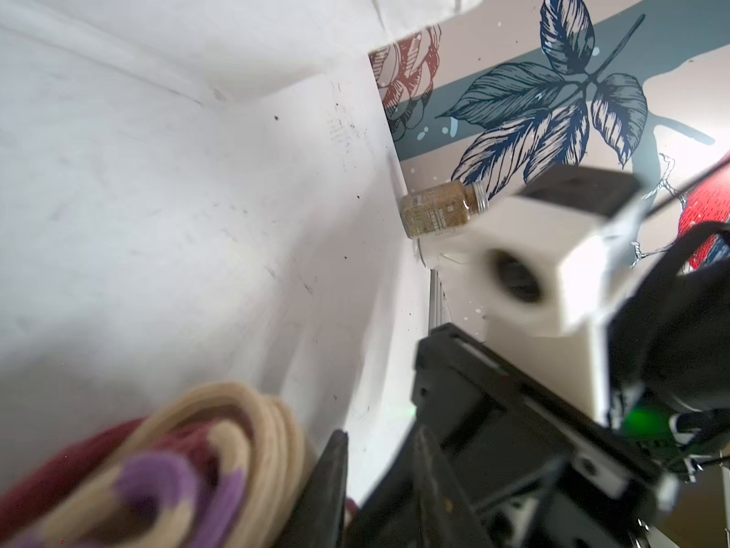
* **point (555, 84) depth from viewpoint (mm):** 440
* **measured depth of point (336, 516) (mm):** 68
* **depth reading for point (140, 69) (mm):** 93
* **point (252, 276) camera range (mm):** 127
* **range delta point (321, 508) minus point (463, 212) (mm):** -340
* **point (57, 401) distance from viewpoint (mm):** 69
